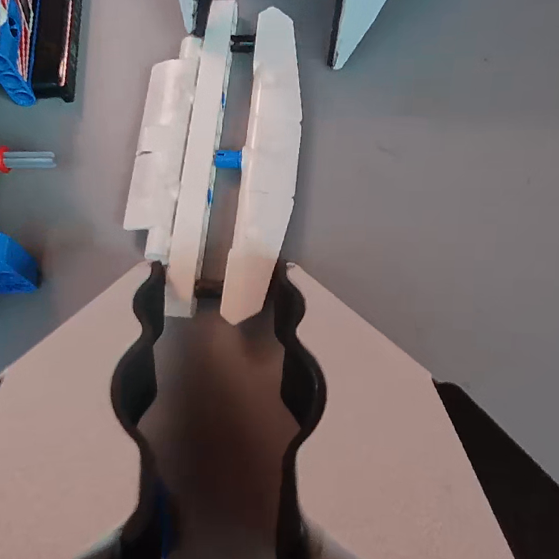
Next, the distance between point (x=478, y=220) and point (x=415, y=381). Answer in cm. Roughly is fine. Digits only. -> 8
Estimate, in the real 3D scene, the distance from point (x=473, y=49) to point (x=187, y=455). Answer in cm. Roughly is fine. Digits only. -> 14
Give me the depth of point (x=473, y=49). Answer in cm. Roughly is fine. Digits only. -> 18
Distance, point (x=50, y=378) to point (x=291, y=250)? Answer in cm. Roughly is fine. Digits only. -> 8
What is the depth value of point (x=478, y=220)? Answer in cm. Roughly is fine. Digits only. -> 16
Measured from the camera, is point (x=50, y=378) farther than point (x=31, y=517)? Yes or no? -> Yes.
Estimate the distance from the camera to point (x=415, y=381). Answer in cm. Roughly is fine. Digits only. -> 10
